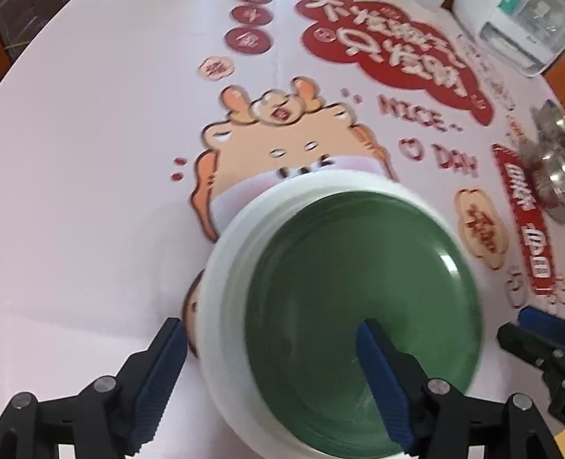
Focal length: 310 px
Q: I'm trying to tell which is farther from the camera, the point at (132, 148) or the point at (355, 27).
A: point at (355, 27)
Q: Find the distance between the point at (159, 223) and the camera. Answer in mm. Leave out the unit.
A: 212
Q: Depth of the point at (56, 132) from the viewer in mm? Leave out the unit.
A: 221
Q: Along the viewing direction, how far away is the point at (325, 445) in mm? Leave out the unit.
A: 144
Q: Using depth, how far is the point at (56, 132) from the point at (325, 445) in mm? Leave out the unit.
A: 327
Q: How far from the camera would you say the point at (22, 255) is in mm? Leave out the unit.
A: 177
